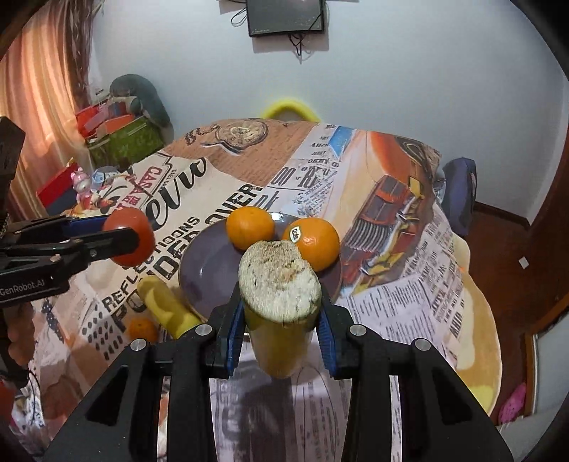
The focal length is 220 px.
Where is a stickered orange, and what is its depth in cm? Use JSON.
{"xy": [317, 239], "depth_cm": 23.1}
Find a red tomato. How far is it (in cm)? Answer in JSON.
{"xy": [129, 217], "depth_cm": 13.8}
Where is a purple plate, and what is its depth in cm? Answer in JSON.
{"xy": [210, 260], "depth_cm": 26.9}
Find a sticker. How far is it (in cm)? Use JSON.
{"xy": [295, 233], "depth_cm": 23.7}
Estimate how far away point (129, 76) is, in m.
0.955
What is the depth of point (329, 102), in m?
1.027
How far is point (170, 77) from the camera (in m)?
1.069
